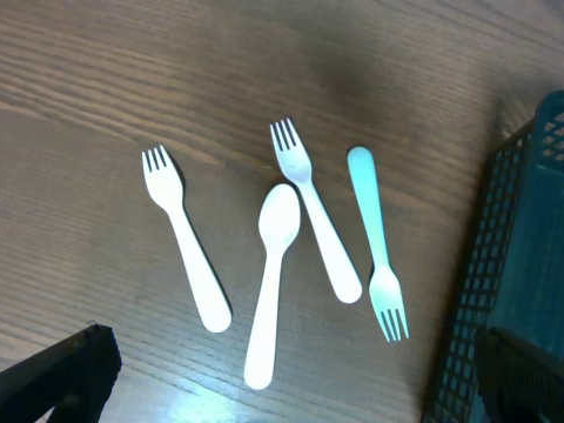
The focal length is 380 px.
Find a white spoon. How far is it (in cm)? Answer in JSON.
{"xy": [280, 212], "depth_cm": 31.1}
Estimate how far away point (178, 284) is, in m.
0.303
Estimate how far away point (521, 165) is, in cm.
26.0
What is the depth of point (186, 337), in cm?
29.8
